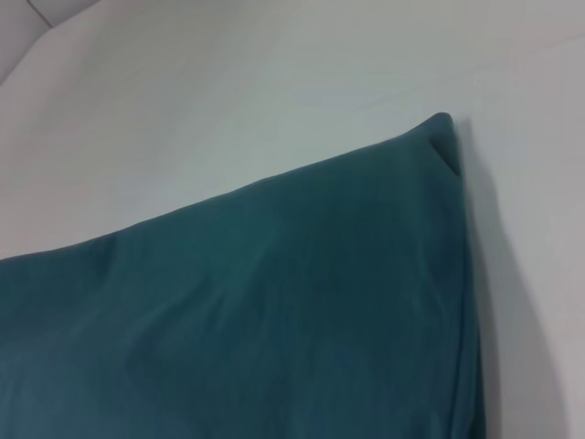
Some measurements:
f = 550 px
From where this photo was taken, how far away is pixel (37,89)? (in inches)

Its depth is about 35.0 inches.

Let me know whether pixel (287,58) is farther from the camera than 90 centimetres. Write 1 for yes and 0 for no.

0

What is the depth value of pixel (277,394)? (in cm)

Around 26.9 centimetres.

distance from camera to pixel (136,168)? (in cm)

Roughly 52.3 centimetres from the viewpoint.

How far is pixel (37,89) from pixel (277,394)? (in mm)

The distance is about 796 millimetres.

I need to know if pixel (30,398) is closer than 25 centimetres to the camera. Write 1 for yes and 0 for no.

0

